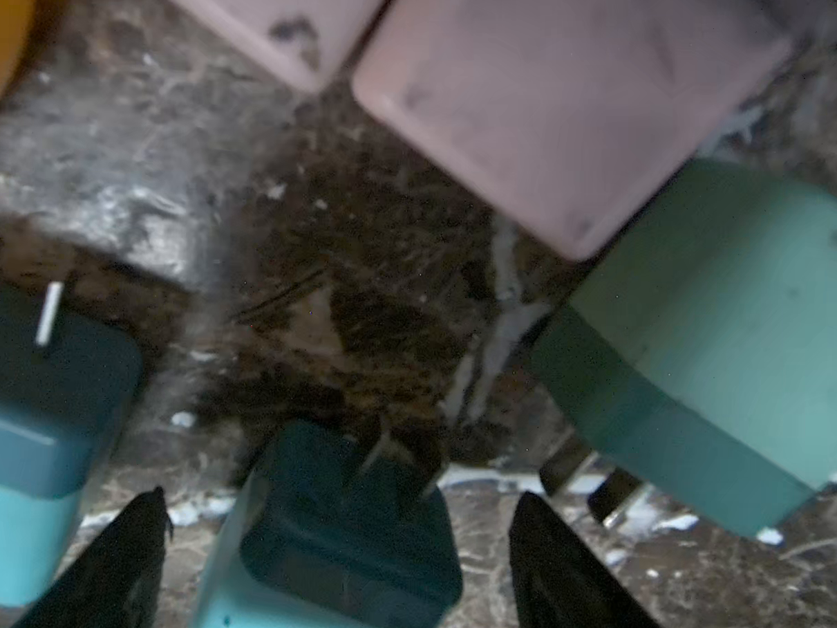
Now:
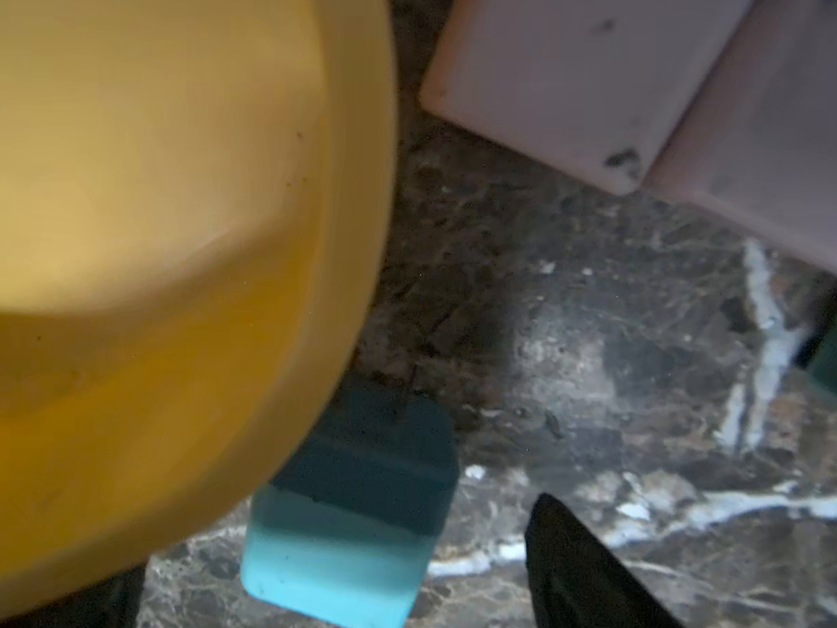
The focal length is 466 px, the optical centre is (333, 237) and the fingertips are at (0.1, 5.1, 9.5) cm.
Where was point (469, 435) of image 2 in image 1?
[175, 378]
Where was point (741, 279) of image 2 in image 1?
[486, 240]
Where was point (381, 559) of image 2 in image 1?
out of view
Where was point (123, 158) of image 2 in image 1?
out of view
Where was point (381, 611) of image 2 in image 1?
out of view
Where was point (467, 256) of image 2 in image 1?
[177, 158]
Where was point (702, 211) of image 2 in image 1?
[397, 133]
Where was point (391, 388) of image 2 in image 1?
[75, 312]
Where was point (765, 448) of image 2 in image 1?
[485, 423]
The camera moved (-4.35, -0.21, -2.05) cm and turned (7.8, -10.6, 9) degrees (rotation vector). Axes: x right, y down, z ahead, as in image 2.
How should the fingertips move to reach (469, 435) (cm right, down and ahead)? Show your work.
In image 1: (175, 378)
Lens distortion: small
With the camera's turn undone = (175, 378) rotated by (-7.8, 10.6, -9) degrees = (289, 460)
Parallax in x = 289 - 469 = -180 px
Pixels from centre = 289 - 333 = -44 px
Depth = (focal length * move right - pixels from centre * move ahead) / parallax = (466 * (-4.35) - (-44) * (-2.05)) / (-180) = (-2027.1 - 90.2) / (-180) = -2117.3 / (-180) = 11.8 cm
Right of the camera: about 3.4 cm
Down from the camera: about 4.7 cm
Offset = (right, down, depth) - fingertips = (3.4, 4.7, 11.8) - (0.1, 5.1, 9.5) = (3.3, -0.4, 2.3) cm
If I closed now, would that point be between the fingertips? no
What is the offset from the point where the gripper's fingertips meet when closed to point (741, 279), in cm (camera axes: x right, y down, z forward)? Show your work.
In image 1: (486, 240)
Lens distortion: small
With the camera's turn undone = (486, 240) rotated by (-7.8, 10.6, -9) degrees = (594, 273)
Parallax in x = 594 - 741 = -147 px
Pixels from centre = 594 - 333 = 261 px
Depth = (focal length * move right - pixels from centre * move ahead) / parallax = (466 * (-4.35) - 261 * (-2.05)) / (-147) = (-2027.1 - (-535.05)) / (-147) = -1492.05 / (-147) = 10.2 cm
Right of the camera = (x - centre x) * depth / focal length = (741 - 333) * 10.2 / 466 = 8.9 cm
Down from the camera = (y - centre y) * depth / focal length = (279 - 237) * 10.2 / 466 = 0.9 cm
Offset = (right, down, depth) - fingertips = (8.9, 0.9, 10.2) - (0.1, 5.1, 9.5) = (8.8, -4.2, 0.7) cm
If I closed now, would that point be between the fingertips? no
